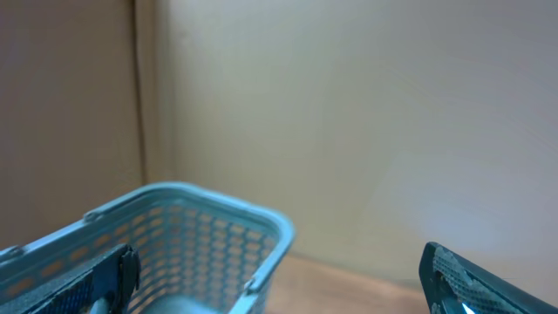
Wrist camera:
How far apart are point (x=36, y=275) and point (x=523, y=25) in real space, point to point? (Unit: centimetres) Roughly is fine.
About 89 cm, straight-line.
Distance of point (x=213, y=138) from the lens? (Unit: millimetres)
The camera is 790 mm from point (x=213, y=138).
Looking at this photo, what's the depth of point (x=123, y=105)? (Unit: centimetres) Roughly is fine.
Estimated at 65 cm.
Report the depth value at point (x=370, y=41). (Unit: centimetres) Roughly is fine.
About 60 cm from the camera.
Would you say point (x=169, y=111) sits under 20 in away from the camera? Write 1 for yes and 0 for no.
0
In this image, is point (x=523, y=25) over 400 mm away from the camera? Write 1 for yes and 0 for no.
1
